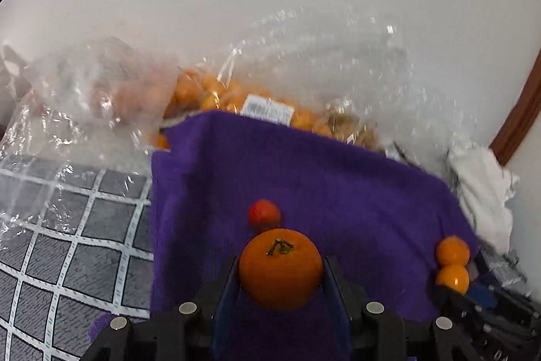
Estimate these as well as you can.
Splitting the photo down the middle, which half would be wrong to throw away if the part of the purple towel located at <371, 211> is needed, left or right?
Right.
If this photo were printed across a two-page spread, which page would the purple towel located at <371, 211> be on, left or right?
Right.
